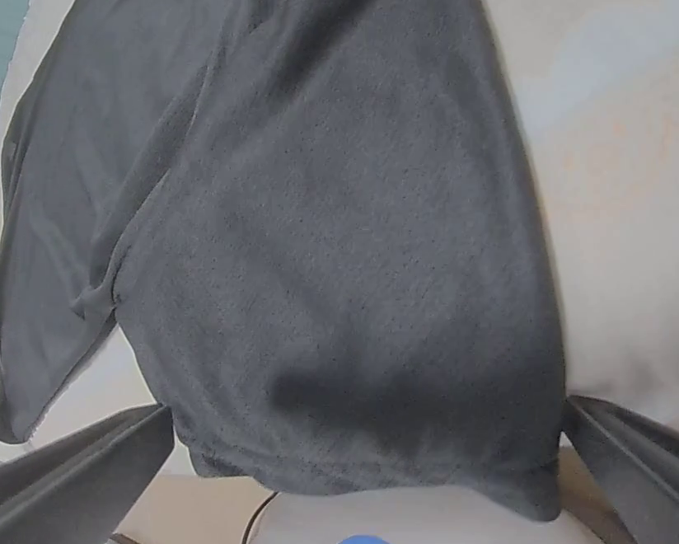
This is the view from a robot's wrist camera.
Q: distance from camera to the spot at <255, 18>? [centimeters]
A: 12.6 centimetres
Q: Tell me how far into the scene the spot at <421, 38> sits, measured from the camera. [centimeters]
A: 9.4 centimetres
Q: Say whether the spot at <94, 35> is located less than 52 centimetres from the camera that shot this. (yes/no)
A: Yes
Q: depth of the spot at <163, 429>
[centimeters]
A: 9.7 centimetres
